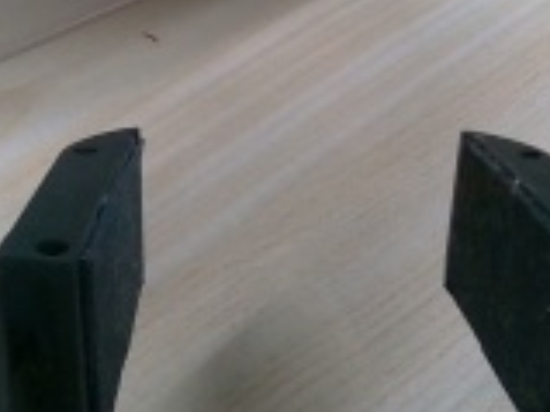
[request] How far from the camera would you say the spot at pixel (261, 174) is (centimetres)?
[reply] 15.6 cm.
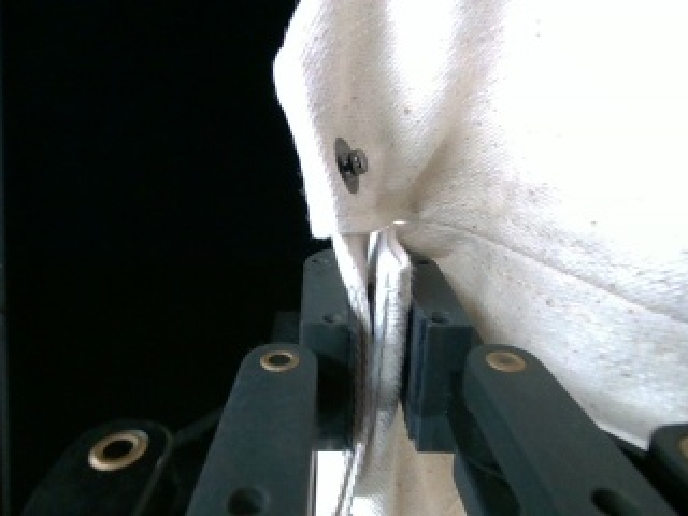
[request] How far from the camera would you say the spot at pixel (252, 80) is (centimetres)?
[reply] 86.6 cm.
